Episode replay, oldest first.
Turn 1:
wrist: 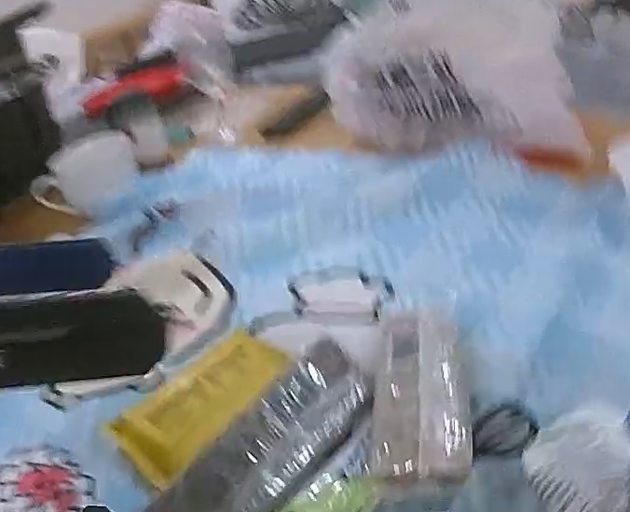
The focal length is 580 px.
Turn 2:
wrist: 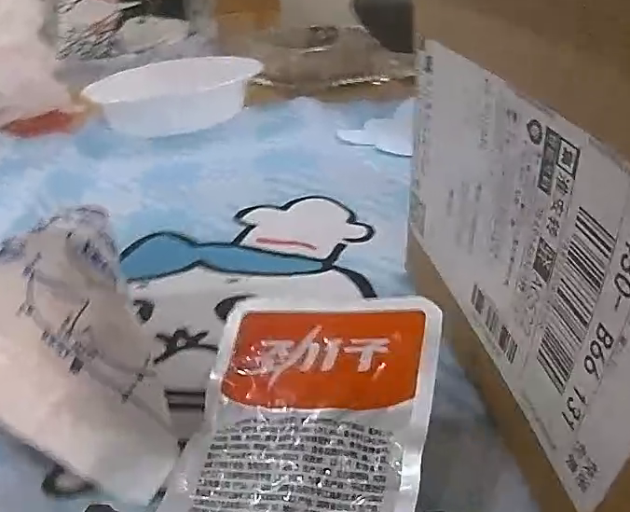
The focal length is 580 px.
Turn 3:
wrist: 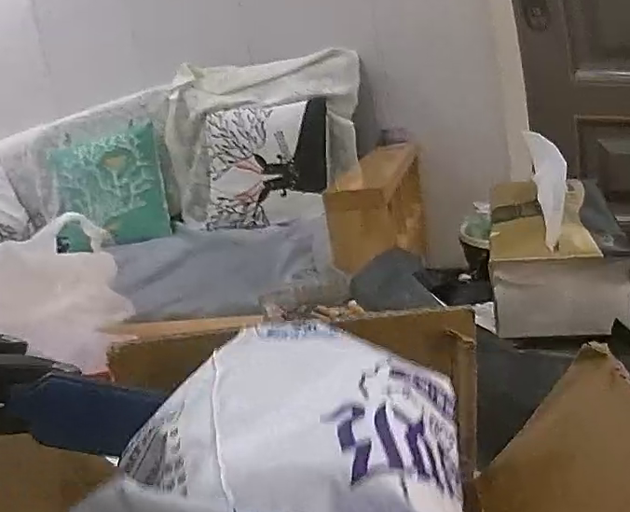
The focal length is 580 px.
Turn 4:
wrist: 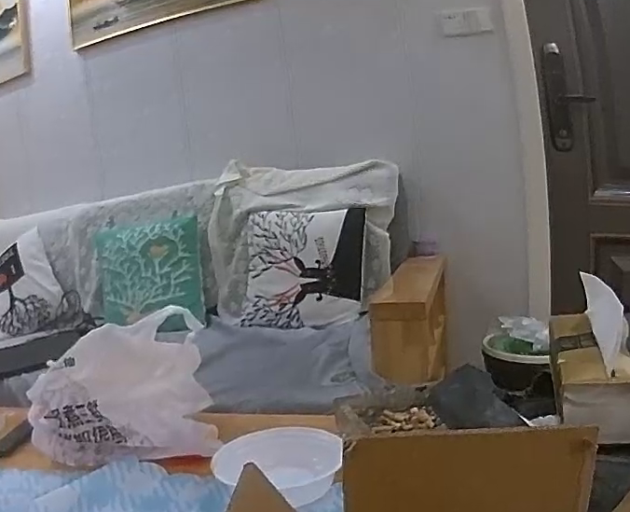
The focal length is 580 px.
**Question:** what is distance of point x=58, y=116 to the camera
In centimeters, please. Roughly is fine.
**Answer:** about 216 cm

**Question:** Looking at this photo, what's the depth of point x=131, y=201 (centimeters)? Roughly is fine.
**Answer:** about 198 cm

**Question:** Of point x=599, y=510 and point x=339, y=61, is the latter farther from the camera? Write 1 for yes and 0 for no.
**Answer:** 1

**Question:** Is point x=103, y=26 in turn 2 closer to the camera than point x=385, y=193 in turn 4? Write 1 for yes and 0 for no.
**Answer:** 1

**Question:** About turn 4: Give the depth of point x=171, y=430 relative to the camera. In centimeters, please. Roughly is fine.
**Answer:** about 61 cm

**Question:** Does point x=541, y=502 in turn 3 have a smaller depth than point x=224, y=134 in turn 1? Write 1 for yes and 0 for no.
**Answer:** 1

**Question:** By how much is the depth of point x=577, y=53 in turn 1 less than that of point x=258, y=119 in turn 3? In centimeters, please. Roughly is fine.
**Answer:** 42 cm

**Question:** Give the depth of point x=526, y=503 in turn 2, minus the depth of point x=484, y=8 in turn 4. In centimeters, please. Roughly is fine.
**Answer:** -159 cm

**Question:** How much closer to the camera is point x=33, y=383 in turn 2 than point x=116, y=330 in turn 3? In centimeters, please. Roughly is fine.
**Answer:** 49 cm

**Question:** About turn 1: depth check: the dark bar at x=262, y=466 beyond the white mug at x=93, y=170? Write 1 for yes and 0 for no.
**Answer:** 0

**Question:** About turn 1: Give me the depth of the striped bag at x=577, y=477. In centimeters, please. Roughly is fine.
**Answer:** about 17 cm

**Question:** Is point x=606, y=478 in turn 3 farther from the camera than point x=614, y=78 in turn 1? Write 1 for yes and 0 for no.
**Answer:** 0

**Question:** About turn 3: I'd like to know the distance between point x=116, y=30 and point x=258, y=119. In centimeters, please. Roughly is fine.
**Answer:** about 70 cm

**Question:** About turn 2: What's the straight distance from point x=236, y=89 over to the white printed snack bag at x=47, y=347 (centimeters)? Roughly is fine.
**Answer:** about 31 cm

